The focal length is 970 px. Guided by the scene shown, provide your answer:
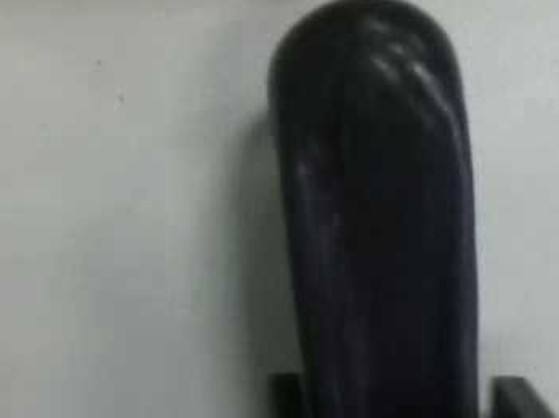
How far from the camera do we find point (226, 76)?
0.767 ft

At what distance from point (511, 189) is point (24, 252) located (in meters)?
0.116

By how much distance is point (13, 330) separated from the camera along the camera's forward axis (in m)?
0.221

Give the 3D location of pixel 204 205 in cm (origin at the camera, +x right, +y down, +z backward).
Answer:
(-1.8, -0.1, -22.9)

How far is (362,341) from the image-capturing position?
7.12 inches

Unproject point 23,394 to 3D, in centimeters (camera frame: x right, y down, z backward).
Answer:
(-5.9, 4.3, -21.8)

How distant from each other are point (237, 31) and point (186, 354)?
7.9cm

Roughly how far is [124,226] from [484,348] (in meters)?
0.088

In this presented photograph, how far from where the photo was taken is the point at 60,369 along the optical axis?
220mm

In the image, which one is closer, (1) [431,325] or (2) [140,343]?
(1) [431,325]

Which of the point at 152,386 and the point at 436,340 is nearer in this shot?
the point at 436,340

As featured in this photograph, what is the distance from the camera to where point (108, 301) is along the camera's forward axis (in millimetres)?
224

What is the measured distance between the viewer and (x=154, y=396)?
0.219 metres

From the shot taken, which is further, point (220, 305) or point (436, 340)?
point (220, 305)

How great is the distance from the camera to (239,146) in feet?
0.756

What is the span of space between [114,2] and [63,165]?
0.042 metres

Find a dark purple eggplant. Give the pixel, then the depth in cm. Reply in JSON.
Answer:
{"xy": [378, 269], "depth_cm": 18.1}

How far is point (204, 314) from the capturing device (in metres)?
0.223
